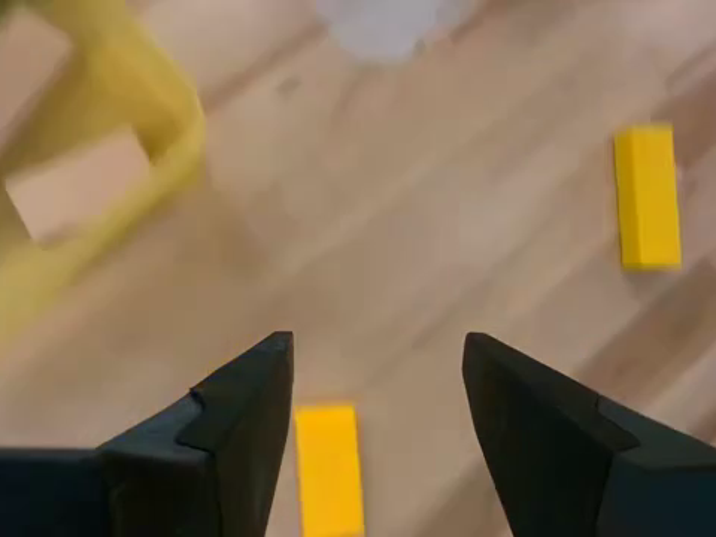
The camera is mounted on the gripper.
Tell me how far into the scene the surface at [111, 184] sits, measured from the camera. I need it in centimeters.
around 21.2 centimetres
the depth at the surface at [710, 348] (centimeters)?
around 28.0 centimetres
Give me the depth of the surface at [118, 120]. I need it in centimeters.
around 22.9 centimetres
I need the actual distance from the surface at [142, 36] to the surface at [710, 348], not the on-screen one. I need it in centimeters.
around 33.7 centimetres
Give the depth of the surface at [118, 76] relative to the camera. I need it in centimeters.
around 22.9 centimetres
